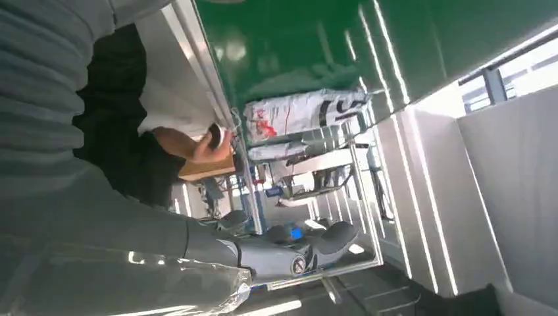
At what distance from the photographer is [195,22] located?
399 millimetres

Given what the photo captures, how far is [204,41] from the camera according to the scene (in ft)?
1.47

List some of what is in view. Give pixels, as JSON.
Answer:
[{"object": "printed parcel", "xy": [303, 112]}, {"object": "person", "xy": [164, 158]}, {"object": "conveyor belt", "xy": [316, 46]}]

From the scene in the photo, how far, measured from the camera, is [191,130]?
1044 mm

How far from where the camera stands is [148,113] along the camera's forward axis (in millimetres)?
978
